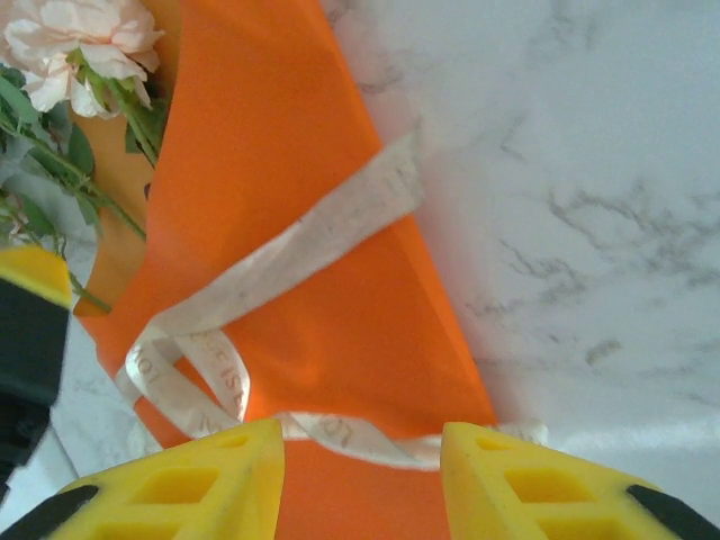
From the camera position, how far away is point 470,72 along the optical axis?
0.538ft

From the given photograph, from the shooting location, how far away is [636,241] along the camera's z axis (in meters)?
0.15

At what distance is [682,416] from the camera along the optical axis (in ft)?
0.53

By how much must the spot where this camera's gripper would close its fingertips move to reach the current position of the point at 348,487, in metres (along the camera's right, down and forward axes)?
(-0.007, 0.079, 0.144)

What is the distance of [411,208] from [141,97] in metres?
0.17

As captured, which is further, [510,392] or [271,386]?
[271,386]

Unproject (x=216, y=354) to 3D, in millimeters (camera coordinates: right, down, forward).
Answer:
(-83, 47, 257)

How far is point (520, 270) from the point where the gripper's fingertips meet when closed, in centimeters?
11.1

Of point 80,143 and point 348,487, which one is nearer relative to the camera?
point 348,487

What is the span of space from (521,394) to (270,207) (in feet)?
0.46

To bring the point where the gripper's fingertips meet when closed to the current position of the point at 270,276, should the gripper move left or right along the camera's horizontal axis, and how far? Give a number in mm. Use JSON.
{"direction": "left", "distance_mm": 45}

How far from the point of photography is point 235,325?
250 millimetres

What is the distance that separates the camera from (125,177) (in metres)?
0.31

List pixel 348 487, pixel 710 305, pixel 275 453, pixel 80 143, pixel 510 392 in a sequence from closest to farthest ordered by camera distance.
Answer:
pixel 275 453, pixel 710 305, pixel 510 392, pixel 348 487, pixel 80 143

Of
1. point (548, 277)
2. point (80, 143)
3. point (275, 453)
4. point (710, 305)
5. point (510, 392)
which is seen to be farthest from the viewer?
point (80, 143)

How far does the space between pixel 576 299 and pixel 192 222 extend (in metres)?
0.19

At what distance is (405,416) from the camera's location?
198mm

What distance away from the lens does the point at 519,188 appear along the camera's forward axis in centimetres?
16.7

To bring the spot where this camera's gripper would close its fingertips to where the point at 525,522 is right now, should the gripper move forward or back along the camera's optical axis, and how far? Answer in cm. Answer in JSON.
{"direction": "back", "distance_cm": 3.7}

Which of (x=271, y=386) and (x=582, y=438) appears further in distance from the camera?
(x=271, y=386)

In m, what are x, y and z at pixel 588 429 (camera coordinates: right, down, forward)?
(0.094, 0.064, 0.181)

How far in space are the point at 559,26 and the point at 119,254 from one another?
0.33 meters

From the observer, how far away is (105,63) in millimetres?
214

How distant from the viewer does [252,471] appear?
0.07m

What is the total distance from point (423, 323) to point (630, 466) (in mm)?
100

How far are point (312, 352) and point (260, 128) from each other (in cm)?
10.9

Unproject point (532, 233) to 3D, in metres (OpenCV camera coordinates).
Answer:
(0.066, -0.015, 0.170)
